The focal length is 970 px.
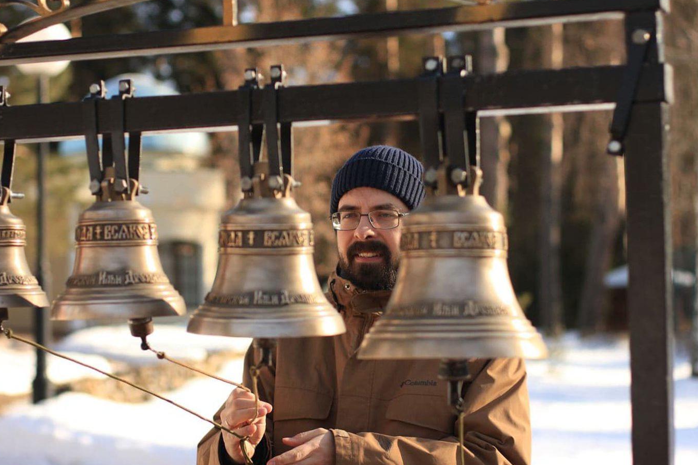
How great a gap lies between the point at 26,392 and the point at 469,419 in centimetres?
1081

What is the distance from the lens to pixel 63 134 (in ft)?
8.60

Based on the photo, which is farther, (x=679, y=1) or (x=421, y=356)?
(x=679, y=1)

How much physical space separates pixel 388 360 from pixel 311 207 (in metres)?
19.1

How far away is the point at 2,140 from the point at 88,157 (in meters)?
0.35

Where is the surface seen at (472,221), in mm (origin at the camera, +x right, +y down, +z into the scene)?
(277, -25, 2178)

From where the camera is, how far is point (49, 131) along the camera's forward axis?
8.63 ft

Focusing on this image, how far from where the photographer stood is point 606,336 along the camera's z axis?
2706 centimetres

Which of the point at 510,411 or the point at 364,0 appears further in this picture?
the point at 364,0

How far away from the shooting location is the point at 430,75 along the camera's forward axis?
2.27 metres

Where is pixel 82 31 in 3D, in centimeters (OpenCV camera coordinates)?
(-735, -554, 2685)

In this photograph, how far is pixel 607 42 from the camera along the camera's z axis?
21.2m

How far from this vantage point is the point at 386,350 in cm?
216

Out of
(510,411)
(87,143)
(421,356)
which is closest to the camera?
(421,356)

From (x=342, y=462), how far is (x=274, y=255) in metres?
0.84

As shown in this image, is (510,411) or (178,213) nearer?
(510,411)

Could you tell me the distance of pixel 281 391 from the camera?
3257 mm

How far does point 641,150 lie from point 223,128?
1.04 metres

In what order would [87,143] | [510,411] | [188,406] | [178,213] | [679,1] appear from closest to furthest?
[87,143] → [510,411] → [188,406] → [679,1] → [178,213]

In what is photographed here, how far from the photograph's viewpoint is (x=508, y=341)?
2.13m

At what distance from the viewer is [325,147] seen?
22143 millimetres

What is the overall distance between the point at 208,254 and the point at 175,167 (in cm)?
243

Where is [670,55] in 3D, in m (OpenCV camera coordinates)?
(5.38, -2.97, 16.29)
